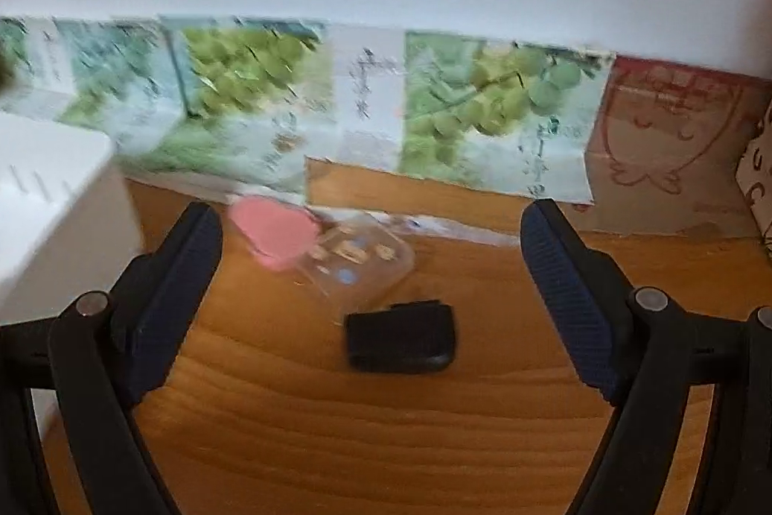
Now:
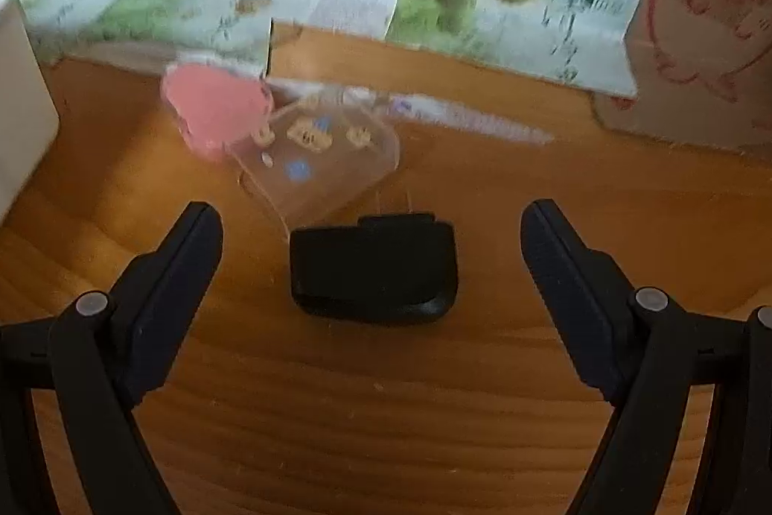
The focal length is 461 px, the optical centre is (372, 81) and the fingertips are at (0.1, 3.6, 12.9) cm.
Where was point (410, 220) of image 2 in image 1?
[423, 305]
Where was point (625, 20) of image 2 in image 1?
[584, 140]
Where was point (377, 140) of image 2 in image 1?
[397, 252]
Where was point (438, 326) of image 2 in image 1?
[447, 373]
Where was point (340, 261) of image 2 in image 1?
[377, 332]
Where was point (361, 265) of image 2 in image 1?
[393, 334]
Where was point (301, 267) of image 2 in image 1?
[351, 338]
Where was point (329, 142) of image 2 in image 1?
[365, 256]
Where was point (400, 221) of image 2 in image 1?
[416, 305]
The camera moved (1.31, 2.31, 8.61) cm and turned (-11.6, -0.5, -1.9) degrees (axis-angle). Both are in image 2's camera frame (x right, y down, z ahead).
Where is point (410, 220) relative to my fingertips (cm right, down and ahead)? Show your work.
Same point in image 1: (423, 305)
Lens distortion: too large to triangulate
Depth by eye ≈ 16.1 cm
Right of the camera ≈ 1.4 cm
Down from the camera ≈ 5.0 cm
From the fingertips = (right, down, depth) - fingertips = (1.4, 5.0, 16.1) - (0.1, 3.6, 12.9) = (1.3, 1.4, 3.2) cm
Between the fingers? no
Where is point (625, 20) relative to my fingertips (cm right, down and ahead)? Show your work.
Same point in image 1: (584, 140)
Lens distortion: too large to triangulate
Depth by eye ≈ 26.6 cm
Right of the camera ≈ 16.5 cm
Down from the camera ≈ -4.0 cm
From the fingertips = (right, down, depth) - fingertips = (16.5, -4.0, 26.6) - (0.1, 3.6, 12.9) = (16.4, -7.6, 13.7) cm
Between the fingers? no
